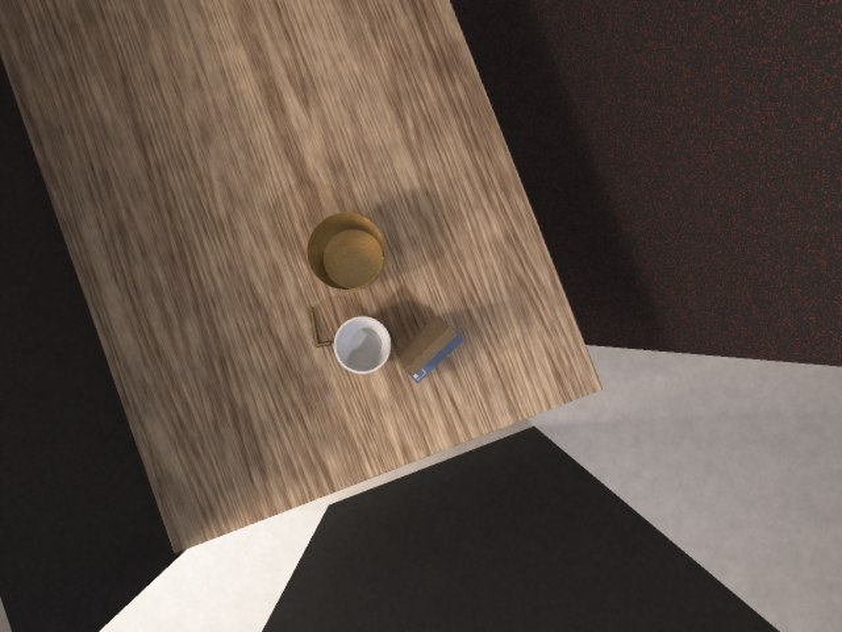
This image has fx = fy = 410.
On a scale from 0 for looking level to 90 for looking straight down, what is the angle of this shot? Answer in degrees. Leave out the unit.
88
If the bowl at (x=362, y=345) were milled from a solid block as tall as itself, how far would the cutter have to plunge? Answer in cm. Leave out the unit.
4.7
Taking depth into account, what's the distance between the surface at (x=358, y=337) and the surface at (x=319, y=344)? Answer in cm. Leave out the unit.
7.8
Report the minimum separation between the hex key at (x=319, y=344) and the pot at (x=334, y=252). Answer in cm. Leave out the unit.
6.0
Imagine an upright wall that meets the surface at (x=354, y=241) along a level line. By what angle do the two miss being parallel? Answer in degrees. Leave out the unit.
90
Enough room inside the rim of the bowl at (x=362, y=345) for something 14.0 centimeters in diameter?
no
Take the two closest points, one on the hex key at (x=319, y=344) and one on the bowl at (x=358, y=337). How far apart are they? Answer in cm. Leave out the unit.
2.7
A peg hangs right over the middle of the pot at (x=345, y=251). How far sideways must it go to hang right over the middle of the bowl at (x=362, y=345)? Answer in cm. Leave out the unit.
17.1
